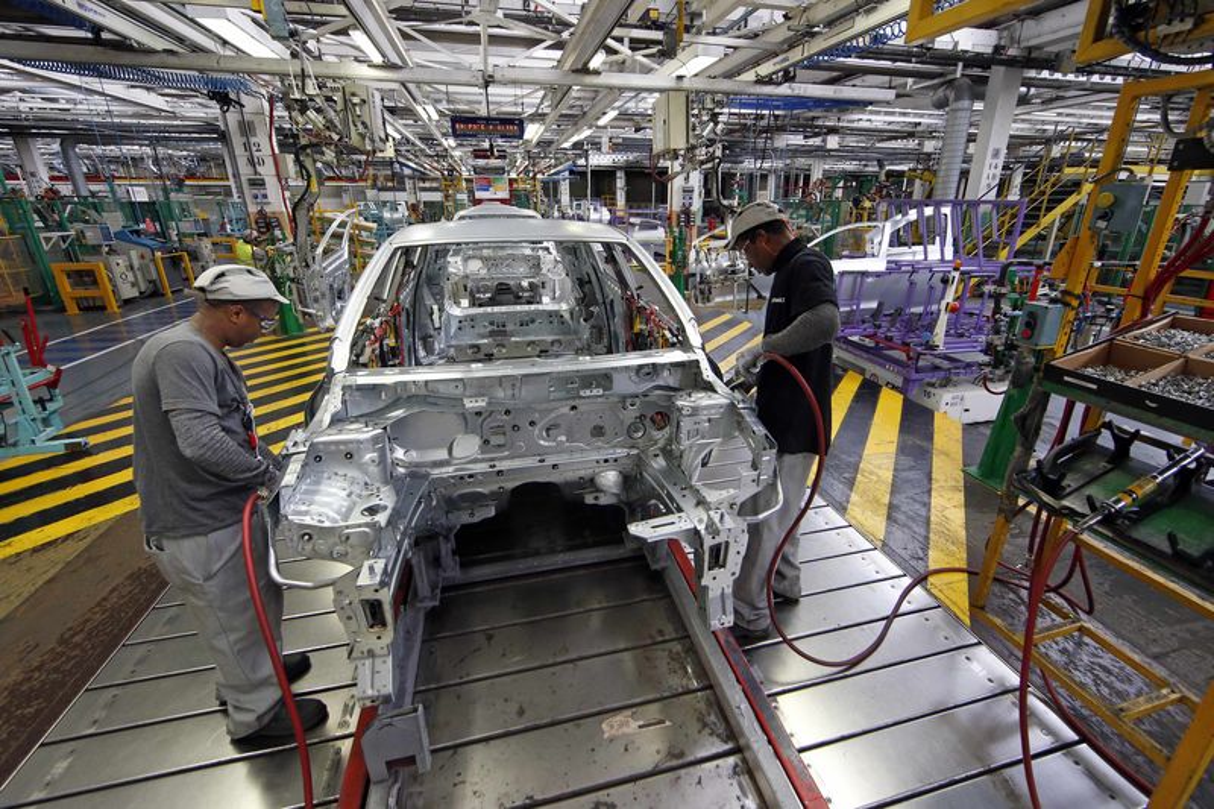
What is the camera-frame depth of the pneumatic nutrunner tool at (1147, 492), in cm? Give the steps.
Edges: (1078, 522), (1199, 465)
True span across the view ≈ 37.3 cm
Span in pixels = √((1199 - 1078)² + (522 - 465)²) = 134 px
Focal length ≈ 530 px
Depth = focal length × true span / span in pixels = 530 × 37.3 / 134 = 147.5 cm
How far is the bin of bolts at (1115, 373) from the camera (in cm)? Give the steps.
Edges: (1080, 371), (1142, 371)
True span across the view ≈ 20.4 cm
Span in pixels = 1142 - 1080 = 62 px
Depth = focal length × true span / span in pixels = 530 × 20.4 / 62 = 174.4 cm
